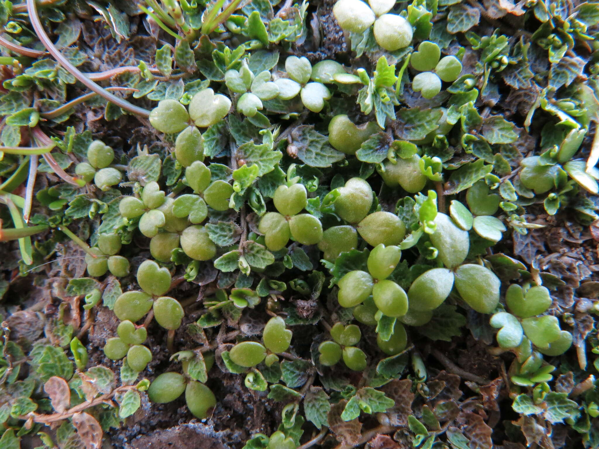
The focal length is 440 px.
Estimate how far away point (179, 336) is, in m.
0.054
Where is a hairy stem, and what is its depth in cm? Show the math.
Position in the image: (76, 407)
Endpoints: (18, 418), (134, 387)
Span in the image = √((134 - 18)² + (418 - 387)²) = 120 px
True span ≈ 1.4 cm
Distance from the camera = focal length × true span / span in the image = 440 × 1.4 / 120 = 5.1 cm
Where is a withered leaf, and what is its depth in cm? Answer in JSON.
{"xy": [400, 400], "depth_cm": 4.8}
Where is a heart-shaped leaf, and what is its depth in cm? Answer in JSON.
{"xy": [478, 287], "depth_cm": 4.5}
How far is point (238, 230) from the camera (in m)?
0.050
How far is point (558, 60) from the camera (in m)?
0.052
